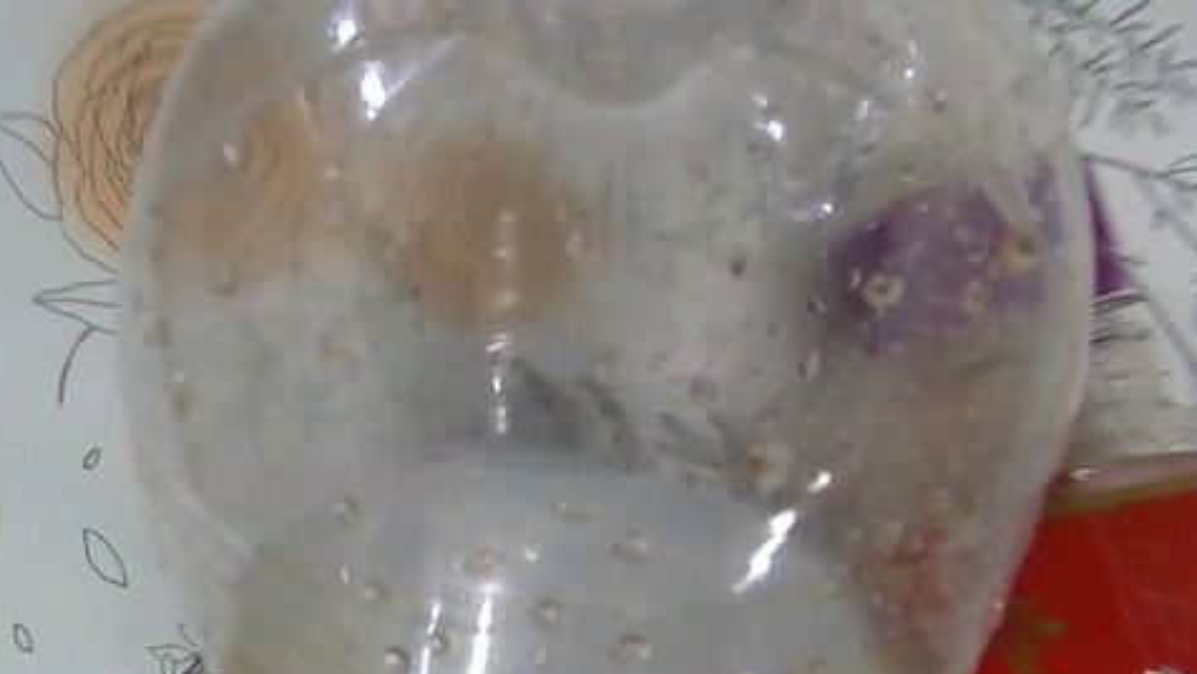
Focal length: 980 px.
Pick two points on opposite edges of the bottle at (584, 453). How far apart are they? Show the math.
Actual size ~ 13.2 cm
Edge pixels: (137, 453), (1057, 453)
Apparent size = 1057 - 137 = 920 px
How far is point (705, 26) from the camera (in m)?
0.13
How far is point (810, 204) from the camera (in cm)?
13.0
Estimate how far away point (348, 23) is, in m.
0.13
